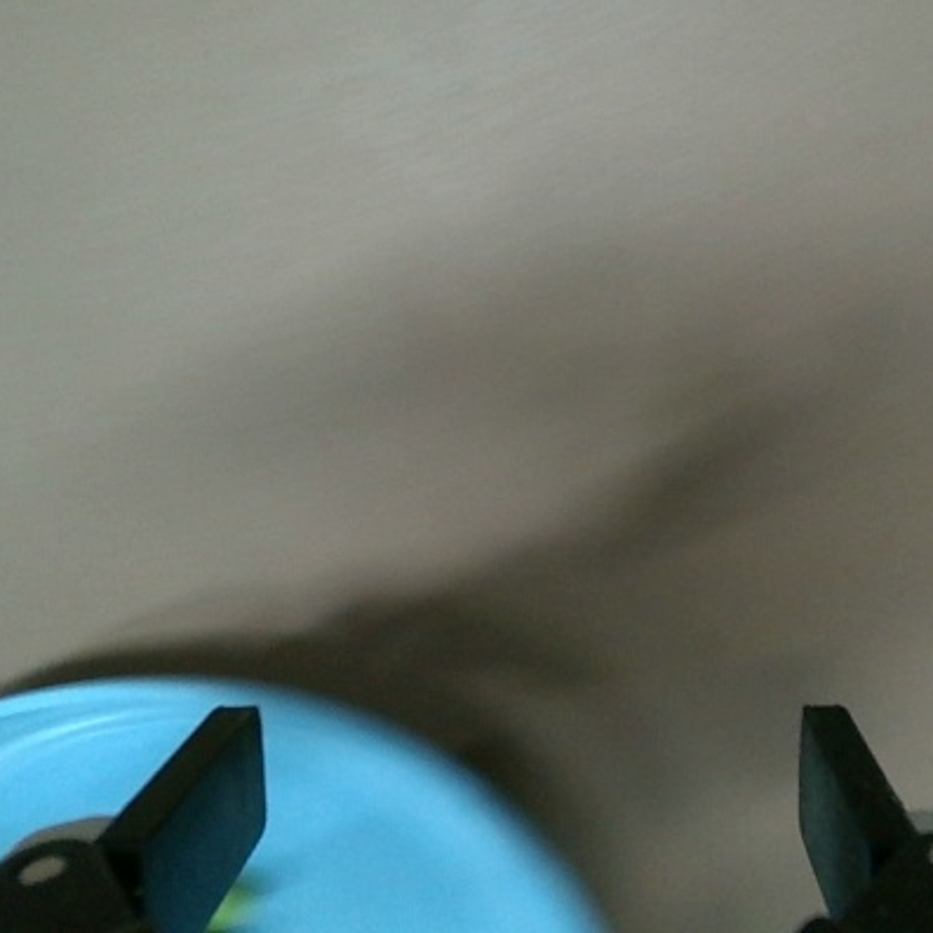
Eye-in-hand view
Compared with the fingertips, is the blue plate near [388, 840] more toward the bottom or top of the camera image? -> bottom
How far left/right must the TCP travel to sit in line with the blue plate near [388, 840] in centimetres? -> 3.6cm to the left
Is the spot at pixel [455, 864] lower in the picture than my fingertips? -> yes
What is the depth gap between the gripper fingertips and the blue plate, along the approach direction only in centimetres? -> 3.6cm
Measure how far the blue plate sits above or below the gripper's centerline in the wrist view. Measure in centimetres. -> 4.5cm down
